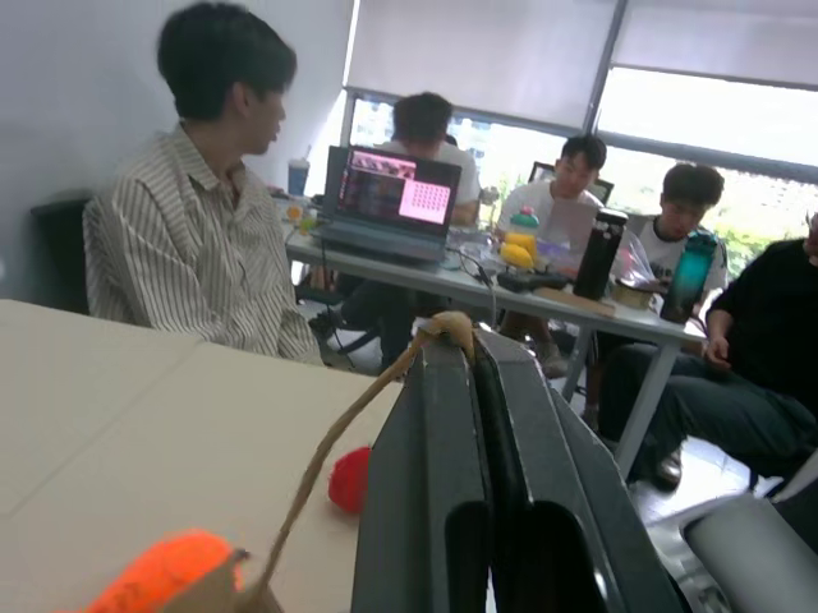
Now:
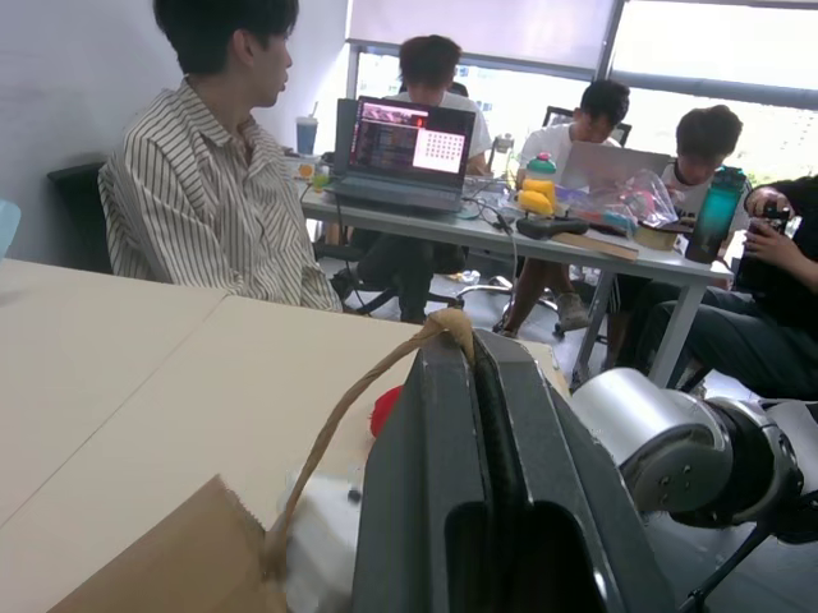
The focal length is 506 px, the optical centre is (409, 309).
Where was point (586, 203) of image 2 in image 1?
[566, 259]
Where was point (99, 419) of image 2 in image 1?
[53, 471]
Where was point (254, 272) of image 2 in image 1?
[233, 314]
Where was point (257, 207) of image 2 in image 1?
[240, 250]
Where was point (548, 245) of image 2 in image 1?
[528, 299]
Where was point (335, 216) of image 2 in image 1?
[320, 260]
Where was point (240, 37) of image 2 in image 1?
[239, 88]
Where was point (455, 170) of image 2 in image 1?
[440, 221]
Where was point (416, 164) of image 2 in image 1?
[402, 212]
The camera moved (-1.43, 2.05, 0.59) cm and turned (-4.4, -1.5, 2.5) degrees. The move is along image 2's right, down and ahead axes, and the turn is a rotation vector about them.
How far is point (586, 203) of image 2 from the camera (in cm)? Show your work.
Same point in image 1: (566, 259)
Lens distortion: small
Corrected for the turn = (566, 259) rotated by (4.4, 1.5, -2.5) degrees = (579, 212)
Disparity in y = 212 - 203 = 9 px, too small to triangulate
Estimated depth ≈ 130.1 cm
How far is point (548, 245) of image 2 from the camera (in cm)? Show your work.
Same point in image 1: (528, 299)
Lens distortion: small
Corrected for the turn = (528, 299) rotated by (4.4, 1.5, -2.5) degrees = (541, 254)
Disparity in y = 254 - 245 = 9 px, too small to triangulate
Estimated depth ≈ 105.5 cm
